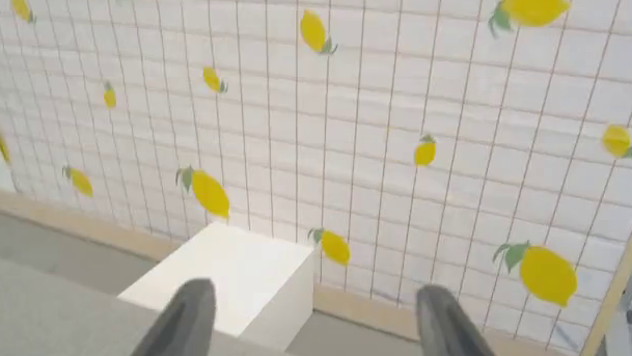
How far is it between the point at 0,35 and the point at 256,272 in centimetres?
70.4

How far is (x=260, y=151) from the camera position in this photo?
34.37 inches

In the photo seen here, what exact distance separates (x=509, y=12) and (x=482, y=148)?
0.560 ft

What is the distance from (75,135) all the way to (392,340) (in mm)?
751

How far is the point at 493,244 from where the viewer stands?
0.760 meters

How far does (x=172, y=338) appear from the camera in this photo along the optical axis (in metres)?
0.091

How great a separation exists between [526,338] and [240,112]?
581 millimetres

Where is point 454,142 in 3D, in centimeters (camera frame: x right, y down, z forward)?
(19.1, -4.7, 73.3)

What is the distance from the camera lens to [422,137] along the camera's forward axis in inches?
29.46

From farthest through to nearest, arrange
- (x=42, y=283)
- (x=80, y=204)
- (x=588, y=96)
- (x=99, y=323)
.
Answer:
(x=80, y=204) → (x=588, y=96) → (x=42, y=283) → (x=99, y=323)

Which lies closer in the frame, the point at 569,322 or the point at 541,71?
the point at 541,71

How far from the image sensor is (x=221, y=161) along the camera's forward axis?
91.8cm

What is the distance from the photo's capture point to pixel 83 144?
1.050 m

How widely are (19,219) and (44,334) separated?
1022 millimetres

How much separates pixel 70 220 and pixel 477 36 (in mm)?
961

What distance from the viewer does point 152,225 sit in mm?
1065

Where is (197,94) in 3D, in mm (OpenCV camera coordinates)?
(-199, -138, 884)

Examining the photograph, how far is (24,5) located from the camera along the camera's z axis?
96.1 centimetres

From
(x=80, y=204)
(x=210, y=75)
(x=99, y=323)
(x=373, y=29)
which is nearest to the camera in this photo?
(x=99, y=323)

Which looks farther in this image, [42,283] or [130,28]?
[130,28]

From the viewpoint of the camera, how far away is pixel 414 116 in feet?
2.440

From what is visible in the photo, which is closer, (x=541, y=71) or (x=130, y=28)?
(x=541, y=71)

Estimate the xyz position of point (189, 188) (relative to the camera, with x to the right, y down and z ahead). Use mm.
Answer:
(-239, 20, 974)
